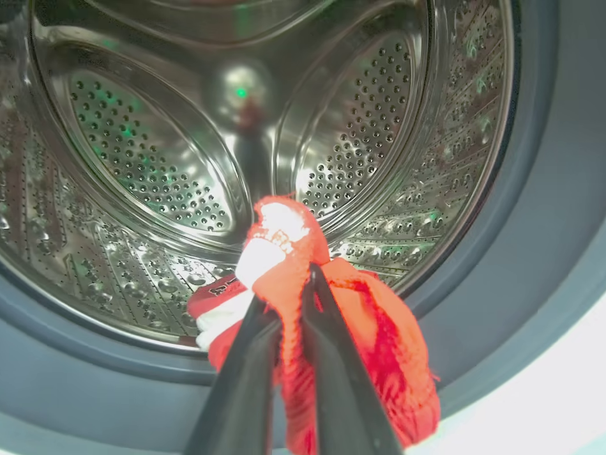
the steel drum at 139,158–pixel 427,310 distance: 40.5 cm
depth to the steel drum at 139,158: 42.0 cm
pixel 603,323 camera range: 14.8 cm
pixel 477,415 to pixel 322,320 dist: 16.6 cm
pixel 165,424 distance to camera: 18.3 cm
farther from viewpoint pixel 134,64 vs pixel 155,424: Pixel 134,64
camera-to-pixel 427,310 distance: 19.1 cm
